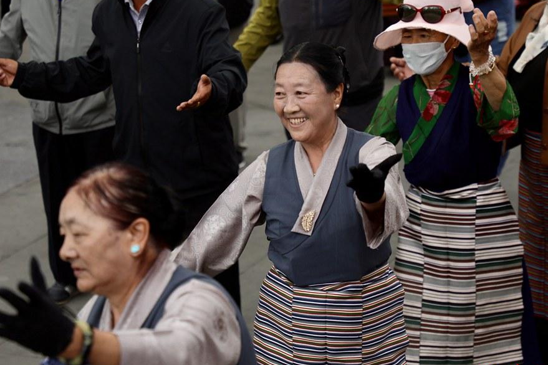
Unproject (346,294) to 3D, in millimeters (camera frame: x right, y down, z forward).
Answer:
(233, 360, 6467)

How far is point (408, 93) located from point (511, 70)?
1016 mm

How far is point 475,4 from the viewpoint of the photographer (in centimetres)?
1194

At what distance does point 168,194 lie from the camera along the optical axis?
4.72m

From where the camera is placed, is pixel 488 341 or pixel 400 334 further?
pixel 488 341

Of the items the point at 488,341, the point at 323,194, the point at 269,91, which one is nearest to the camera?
the point at 323,194

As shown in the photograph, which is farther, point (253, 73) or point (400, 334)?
point (253, 73)

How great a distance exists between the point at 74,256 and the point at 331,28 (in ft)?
18.6

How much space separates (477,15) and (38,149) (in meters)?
4.16

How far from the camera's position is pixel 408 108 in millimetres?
7791

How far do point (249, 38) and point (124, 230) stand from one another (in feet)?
19.1

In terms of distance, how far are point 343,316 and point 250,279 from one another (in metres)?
4.49

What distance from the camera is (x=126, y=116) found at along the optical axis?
854 centimetres

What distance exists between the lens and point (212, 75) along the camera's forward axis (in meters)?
8.02

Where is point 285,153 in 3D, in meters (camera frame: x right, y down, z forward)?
(0.04, -0.10, 6.71)

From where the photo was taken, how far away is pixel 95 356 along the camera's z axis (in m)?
4.05

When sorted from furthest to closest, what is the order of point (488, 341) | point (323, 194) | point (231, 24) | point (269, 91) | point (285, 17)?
point (269, 91)
point (231, 24)
point (285, 17)
point (488, 341)
point (323, 194)

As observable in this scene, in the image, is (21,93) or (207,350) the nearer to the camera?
(207,350)

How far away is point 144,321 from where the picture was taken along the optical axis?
452 cm

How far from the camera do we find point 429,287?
7940 mm

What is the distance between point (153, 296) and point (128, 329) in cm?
10

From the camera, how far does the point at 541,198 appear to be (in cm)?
863

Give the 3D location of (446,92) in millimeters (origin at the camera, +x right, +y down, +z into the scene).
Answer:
(653, -342, 7675)
